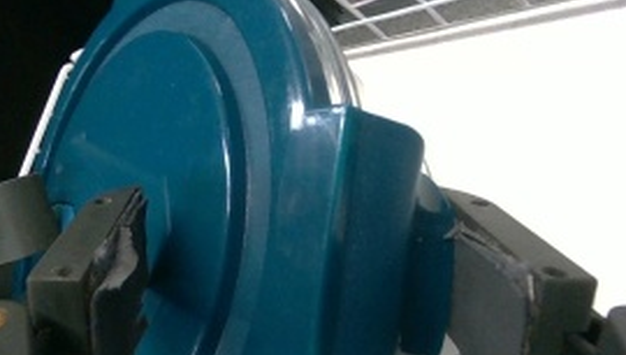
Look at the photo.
### camera distance: pixel (x=372, y=198) less than the lid seen at (x=193, y=205)?
Yes

### Tell me how far into the scene pixel (x=188, y=319) sits, measured from the camera. Give it in centimetres.
8.3

### Estimate the camera's range to pixel (x=8, y=117). Give it in centimetres.
101.5

### From the camera, how far is pixel (x=223, y=323)? Give it in centimetres.
7.8

### In three-dimensional space, how far apart are pixel (x=8, y=117) and the lid seen at (x=193, y=205)? Give it in centimetres.
113.5

### How far off is pixel (x=24, y=54) from whoever took this picture? Give it in centimetres.
103.3

### Guess how far pixel (x=513, y=235) is from the lens. Give it in centimetres.
8.2

### Give me the depth of pixel (x=437, y=265). Give it in centimetres.
8.7

